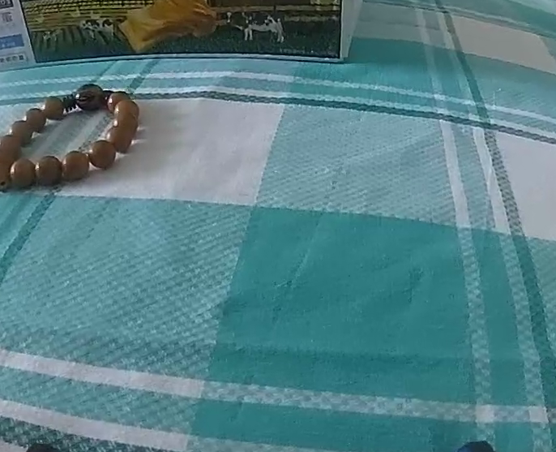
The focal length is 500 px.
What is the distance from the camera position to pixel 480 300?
147mm

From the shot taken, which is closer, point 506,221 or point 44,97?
point 506,221

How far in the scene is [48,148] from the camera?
0.676 feet

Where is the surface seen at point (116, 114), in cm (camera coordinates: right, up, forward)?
(-7.1, 5.1, 21.1)

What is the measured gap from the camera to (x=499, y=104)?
24.6cm

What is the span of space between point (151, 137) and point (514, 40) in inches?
10.99

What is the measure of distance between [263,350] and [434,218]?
8.3 cm

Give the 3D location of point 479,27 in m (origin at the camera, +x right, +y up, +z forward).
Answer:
(0.153, 0.157, 0.340)

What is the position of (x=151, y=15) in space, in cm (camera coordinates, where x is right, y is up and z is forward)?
(-6.8, 11.9, 25.5)

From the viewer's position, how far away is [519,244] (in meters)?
0.166

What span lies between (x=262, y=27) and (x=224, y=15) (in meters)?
0.021

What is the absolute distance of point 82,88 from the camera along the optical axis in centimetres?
22.6

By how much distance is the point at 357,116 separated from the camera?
22.5cm

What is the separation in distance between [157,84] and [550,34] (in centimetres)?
32.2

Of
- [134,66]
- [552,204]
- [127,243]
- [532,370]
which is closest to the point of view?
[532,370]

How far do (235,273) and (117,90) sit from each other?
0.145m

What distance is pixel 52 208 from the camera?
17.6cm

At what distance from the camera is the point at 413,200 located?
0.598 ft

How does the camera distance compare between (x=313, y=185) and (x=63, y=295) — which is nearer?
(x=63, y=295)

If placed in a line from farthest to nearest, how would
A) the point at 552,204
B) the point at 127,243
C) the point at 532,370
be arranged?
the point at 552,204, the point at 127,243, the point at 532,370

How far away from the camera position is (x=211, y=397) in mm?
122

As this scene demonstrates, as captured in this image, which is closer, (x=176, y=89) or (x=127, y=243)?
(x=127, y=243)

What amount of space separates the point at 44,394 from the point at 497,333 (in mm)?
132
